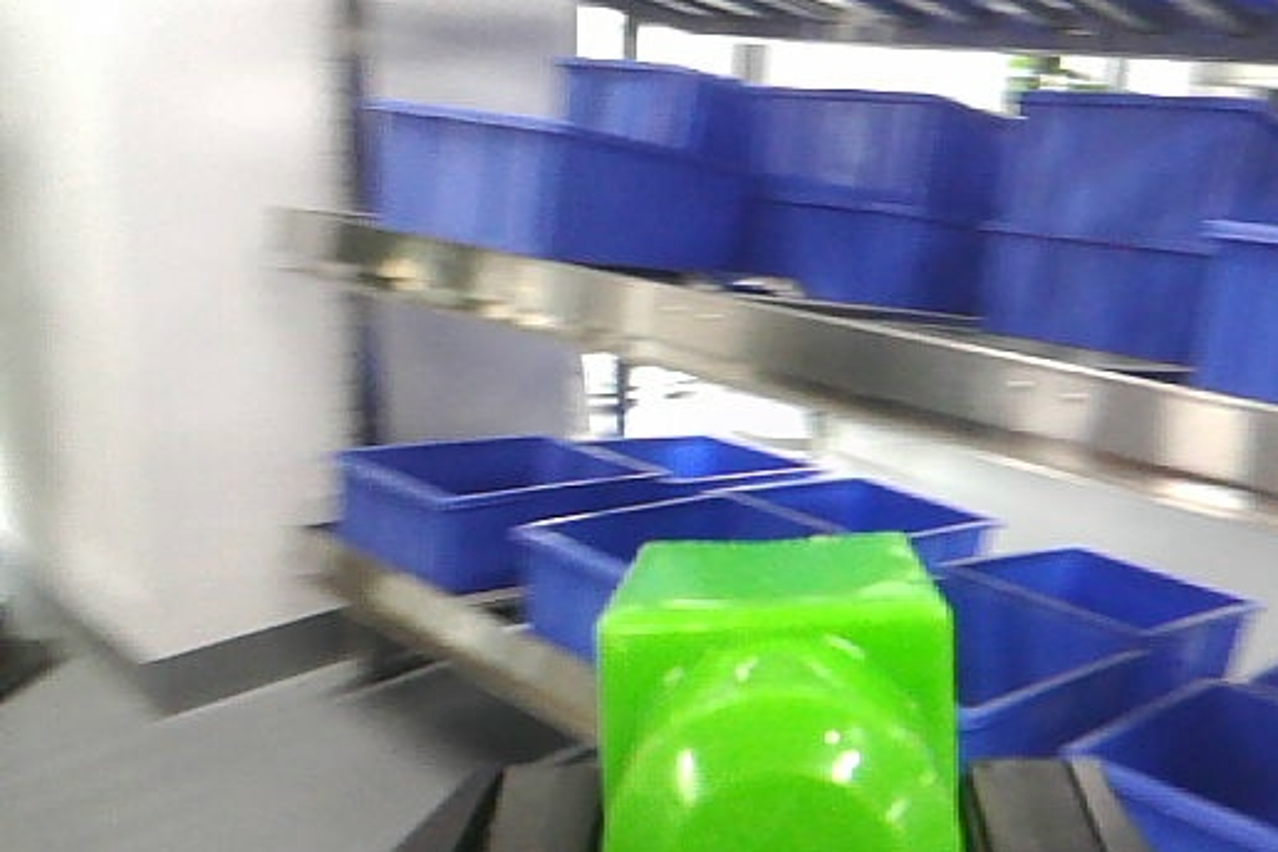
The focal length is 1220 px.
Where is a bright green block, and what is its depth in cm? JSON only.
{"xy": [781, 796], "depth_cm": 9.1}
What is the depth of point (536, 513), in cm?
194.2
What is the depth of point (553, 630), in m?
1.73
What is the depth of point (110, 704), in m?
2.19
